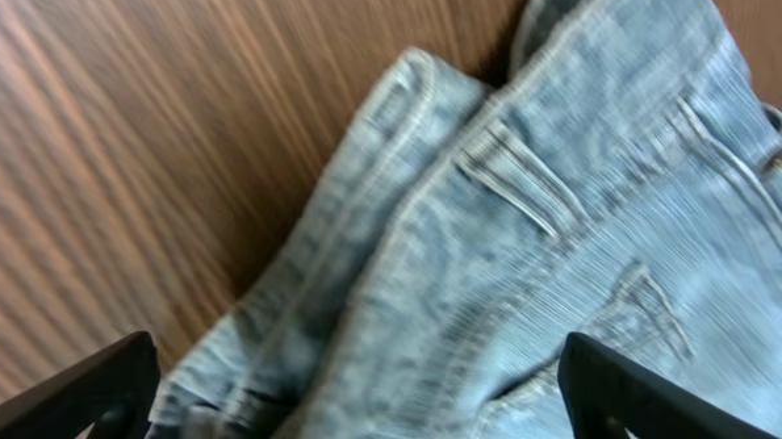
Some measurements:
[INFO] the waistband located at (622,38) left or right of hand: right
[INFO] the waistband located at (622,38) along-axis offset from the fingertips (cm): 5.2
